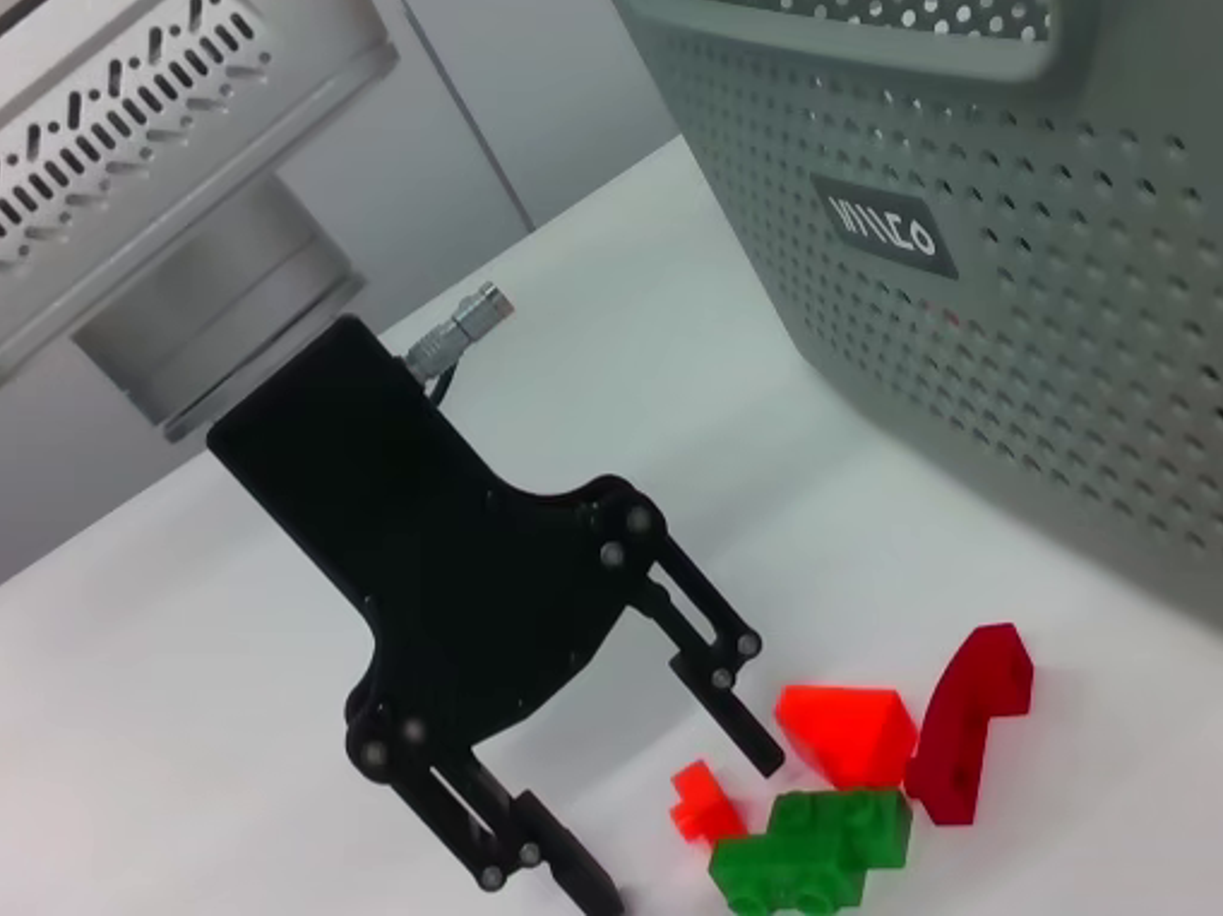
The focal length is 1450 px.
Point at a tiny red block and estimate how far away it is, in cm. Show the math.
Location: (702, 806)
Edges: (677, 776), (722, 838)
Size in the image = sqrt((722 - 677)^2 + (838 - 776)^2) = 77 px
Real size ≈ 1.8 cm
Depth = focal length * real size / size in the image = 1450 * 1.8 / 77 = 33.9 cm
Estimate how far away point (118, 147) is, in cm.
26.3
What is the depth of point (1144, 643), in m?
0.350
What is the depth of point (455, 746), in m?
0.330
